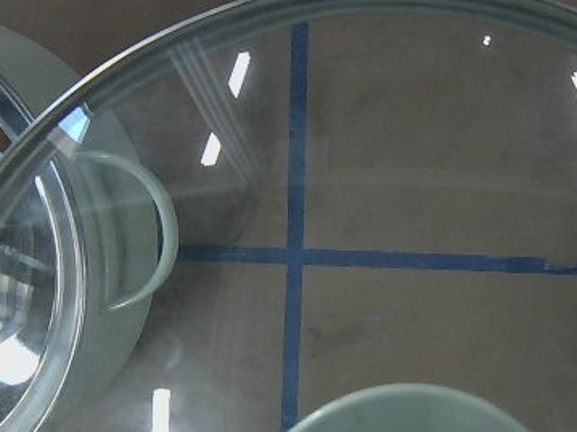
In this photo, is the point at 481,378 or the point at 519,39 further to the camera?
the point at 481,378

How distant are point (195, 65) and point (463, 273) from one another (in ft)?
1.000

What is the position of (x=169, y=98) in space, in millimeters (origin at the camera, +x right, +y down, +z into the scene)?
(-27, -27, 178)

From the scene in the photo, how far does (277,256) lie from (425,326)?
0.350 ft

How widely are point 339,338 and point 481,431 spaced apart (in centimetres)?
30.9

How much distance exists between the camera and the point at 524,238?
408 millimetres

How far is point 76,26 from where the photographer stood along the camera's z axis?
45.1 cm

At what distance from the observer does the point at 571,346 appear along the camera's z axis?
43.1 centimetres

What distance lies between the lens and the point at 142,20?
44.7cm

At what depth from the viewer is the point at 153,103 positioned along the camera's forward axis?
0.576ft

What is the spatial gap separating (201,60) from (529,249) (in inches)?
11.87

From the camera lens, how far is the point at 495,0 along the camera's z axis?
14.8cm

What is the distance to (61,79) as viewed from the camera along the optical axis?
15.25 inches

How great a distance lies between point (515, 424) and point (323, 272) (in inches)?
11.81

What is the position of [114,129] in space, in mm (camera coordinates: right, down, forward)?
(-39, -20, 175)

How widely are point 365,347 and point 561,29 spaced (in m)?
0.319

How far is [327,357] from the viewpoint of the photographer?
1.465 ft

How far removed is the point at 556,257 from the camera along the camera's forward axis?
0.413 metres

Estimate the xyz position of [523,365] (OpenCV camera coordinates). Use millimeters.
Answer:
(140, 89, 430)
